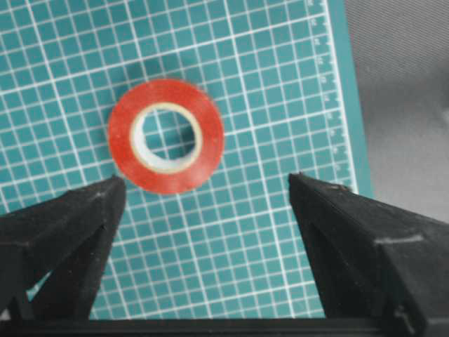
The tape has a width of 6.4 centimetres.
